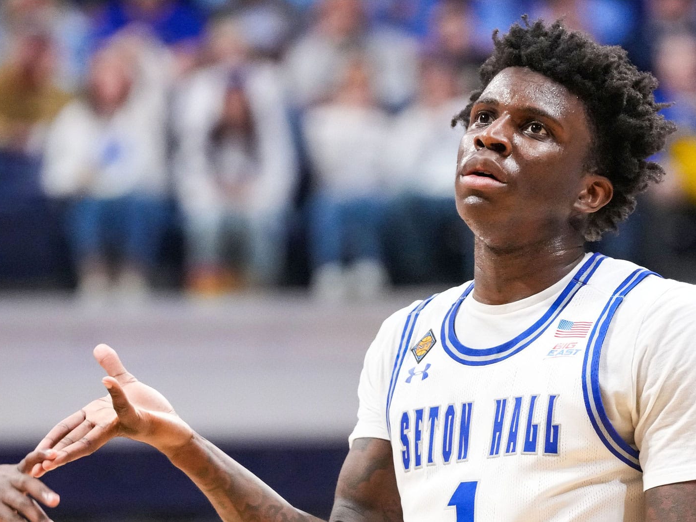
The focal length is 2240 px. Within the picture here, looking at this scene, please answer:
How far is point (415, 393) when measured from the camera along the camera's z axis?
6254mm

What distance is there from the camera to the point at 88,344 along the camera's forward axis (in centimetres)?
1577

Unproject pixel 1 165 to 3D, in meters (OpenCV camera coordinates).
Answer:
(-2.50, -0.69, 16.20)

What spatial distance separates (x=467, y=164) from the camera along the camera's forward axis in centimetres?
622

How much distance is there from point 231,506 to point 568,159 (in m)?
1.37

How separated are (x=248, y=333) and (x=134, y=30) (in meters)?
3.37

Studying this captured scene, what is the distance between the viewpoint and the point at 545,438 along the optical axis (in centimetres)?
557

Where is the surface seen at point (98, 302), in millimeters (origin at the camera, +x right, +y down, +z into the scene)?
(-1763, 291, 15839)

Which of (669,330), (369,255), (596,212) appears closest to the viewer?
(669,330)

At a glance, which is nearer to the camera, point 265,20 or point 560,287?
point 560,287

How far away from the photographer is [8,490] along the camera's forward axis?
5697 millimetres

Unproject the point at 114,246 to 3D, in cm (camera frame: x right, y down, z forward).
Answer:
(-165, -10, 1583)

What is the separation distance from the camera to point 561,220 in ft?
20.5

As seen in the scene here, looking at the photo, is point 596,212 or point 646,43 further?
point 646,43

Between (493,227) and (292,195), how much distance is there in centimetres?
1021

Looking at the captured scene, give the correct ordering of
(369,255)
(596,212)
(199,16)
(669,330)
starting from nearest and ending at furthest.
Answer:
(669,330) → (596,212) → (369,255) → (199,16)

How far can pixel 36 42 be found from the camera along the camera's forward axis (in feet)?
56.0

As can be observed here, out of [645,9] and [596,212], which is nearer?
[596,212]

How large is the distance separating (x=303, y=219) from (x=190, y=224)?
844 millimetres

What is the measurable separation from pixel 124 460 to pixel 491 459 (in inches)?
346

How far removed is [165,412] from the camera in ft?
20.4

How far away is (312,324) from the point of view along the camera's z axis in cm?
1580

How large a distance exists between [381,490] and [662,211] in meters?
8.98
